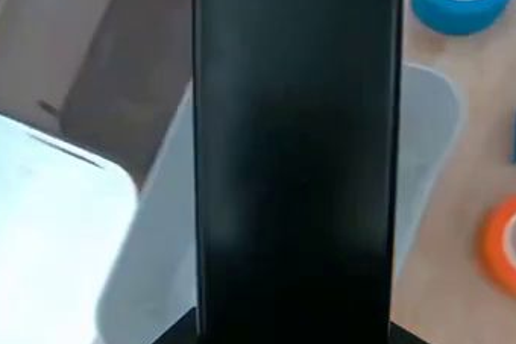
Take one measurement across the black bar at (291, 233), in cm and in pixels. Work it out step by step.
Real size ≈ 3.0 cm
Edges: (198, 233), (392, 233)
Apparent size = 392 − 198 = 194 px
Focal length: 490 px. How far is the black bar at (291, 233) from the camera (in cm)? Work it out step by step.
Distance from the camera = focal length × real size ÷ apparent size = 490 × 3.0 ÷ 194 = 7.6 cm
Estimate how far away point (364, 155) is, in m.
0.07
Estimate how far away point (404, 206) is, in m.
0.31
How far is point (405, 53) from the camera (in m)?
0.33
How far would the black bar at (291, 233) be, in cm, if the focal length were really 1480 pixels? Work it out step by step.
Distance from the camera = focal length × real size ÷ apparent size = 1480 × 3.0 ÷ 194 = 22.9 cm
